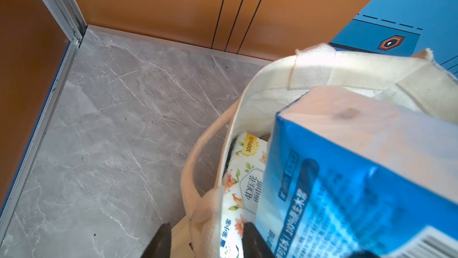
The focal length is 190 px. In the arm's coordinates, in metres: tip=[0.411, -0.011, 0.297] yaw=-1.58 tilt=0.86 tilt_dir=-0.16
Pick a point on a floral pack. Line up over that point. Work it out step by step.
Floral pack: pixel (239, 194)
Going straight down, the gripper lands at: (183, 214)
Offset right in the image ≈ 0.045 m
Offset up in the image ≈ 0.022 m
Image right, in the arm's axes = (cos(yaw), sin(yaw)) = (cos(-1.58), sin(-1.58)) = (-0.009, -1.000)
Image up, in the arm's axes = (-sin(yaw), cos(yaw)) = (1.000, -0.009)
Move = offset right × image right + offset up × image up = 0.045 × (-0.009, -1.000) + 0.022 × (1.000, -0.009) = (0.022, -0.045) m
New position = tip + move = (0.411, -0.011) + (0.022, -0.045) = (0.433, -0.056) m
Distance to move = √(0.022² + (-0.045)²) = 0.050 m
Already lined up (within 0.02 m)? 0.050 ≥ 0.02, so no
